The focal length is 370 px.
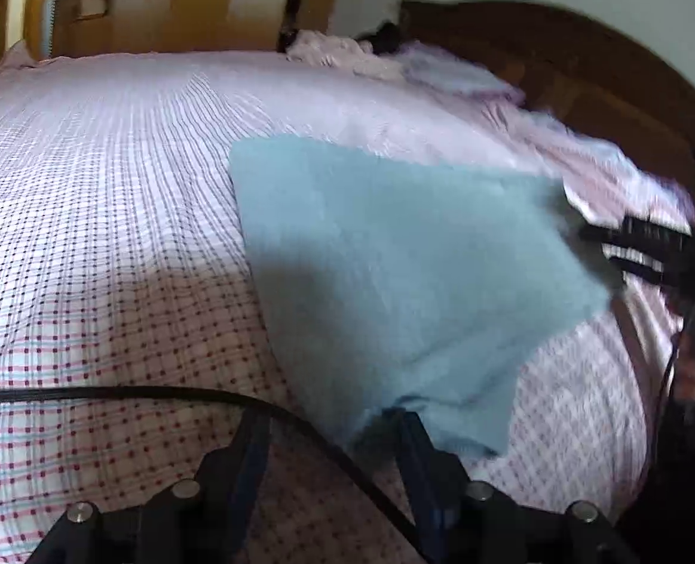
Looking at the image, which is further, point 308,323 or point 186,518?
point 308,323

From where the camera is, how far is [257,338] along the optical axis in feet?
0.46

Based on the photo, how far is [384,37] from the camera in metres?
1.56

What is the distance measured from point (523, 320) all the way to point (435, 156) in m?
0.27

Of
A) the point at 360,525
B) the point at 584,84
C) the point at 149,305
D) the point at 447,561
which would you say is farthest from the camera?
the point at 584,84

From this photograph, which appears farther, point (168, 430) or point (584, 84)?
point (584, 84)

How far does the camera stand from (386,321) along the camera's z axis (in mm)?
152

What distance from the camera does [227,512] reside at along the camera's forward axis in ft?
0.20

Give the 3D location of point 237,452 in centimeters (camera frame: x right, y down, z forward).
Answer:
(-2.7, 4.2, 8.0)

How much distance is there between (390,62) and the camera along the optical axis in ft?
3.83

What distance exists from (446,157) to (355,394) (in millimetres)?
355

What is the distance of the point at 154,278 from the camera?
0.484 ft

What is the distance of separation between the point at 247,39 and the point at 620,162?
2326 millimetres

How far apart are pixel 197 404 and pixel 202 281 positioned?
2.41 inches

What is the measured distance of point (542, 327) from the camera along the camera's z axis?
0.19 m

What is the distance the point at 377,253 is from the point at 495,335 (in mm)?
71

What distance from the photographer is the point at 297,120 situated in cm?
37.5

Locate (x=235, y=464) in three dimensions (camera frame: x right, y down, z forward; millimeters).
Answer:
(-26, 43, 75)

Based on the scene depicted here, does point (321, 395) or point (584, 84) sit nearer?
point (321, 395)

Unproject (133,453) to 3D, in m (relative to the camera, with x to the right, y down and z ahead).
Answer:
(-0.069, 0.054, 0.092)

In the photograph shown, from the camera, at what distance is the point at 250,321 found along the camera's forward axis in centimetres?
14.4

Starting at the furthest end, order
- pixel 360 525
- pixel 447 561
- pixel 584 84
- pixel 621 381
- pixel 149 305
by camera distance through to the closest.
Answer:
pixel 584 84 > pixel 621 381 > pixel 149 305 > pixel 360 525 > pixel 447 561

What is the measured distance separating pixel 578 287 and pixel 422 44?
5.585 feet
